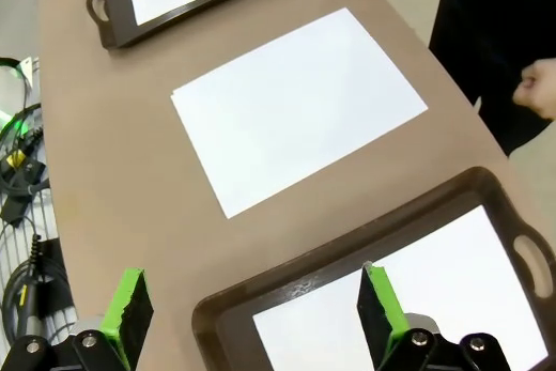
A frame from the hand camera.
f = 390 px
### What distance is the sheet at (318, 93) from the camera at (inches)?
Approximately 20.0 inches.

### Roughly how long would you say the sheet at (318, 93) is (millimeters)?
My estimate is 300 millimeters.

